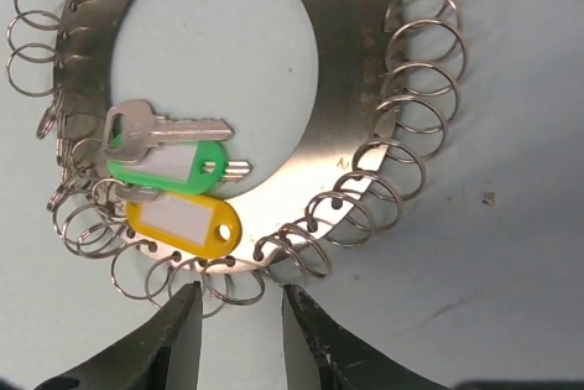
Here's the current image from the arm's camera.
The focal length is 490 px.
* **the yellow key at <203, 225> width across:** 20 millimetres
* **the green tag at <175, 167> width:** 17 millimetres
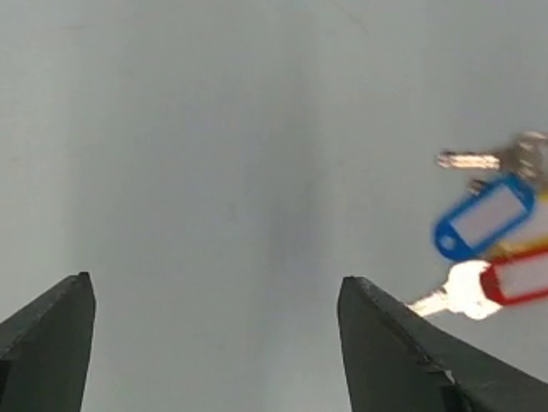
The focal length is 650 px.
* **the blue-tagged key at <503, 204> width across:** 22 millimetres
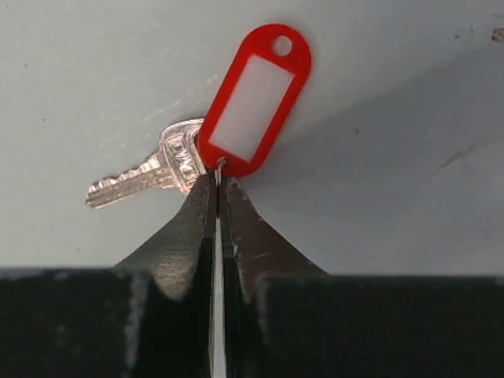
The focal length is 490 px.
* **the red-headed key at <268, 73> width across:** 22 millimetres
